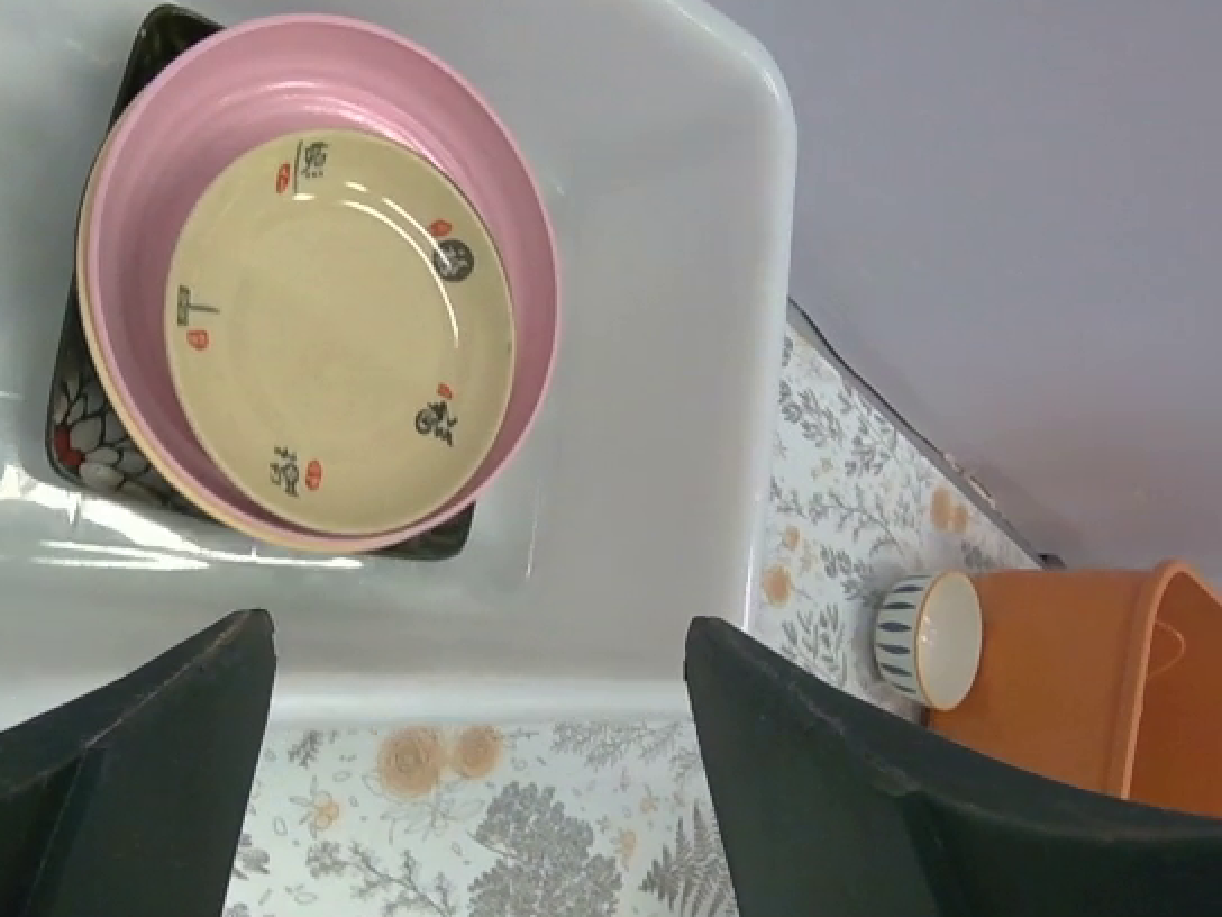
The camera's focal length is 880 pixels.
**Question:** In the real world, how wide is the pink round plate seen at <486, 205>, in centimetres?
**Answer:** Around 19.5 centimetres

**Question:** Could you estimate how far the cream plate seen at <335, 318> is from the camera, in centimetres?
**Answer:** Around 34.9 centimetres

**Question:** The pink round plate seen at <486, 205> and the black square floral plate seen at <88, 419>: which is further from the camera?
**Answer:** The pink round plate

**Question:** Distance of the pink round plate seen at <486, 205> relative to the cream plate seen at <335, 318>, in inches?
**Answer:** Around 3.4 inches

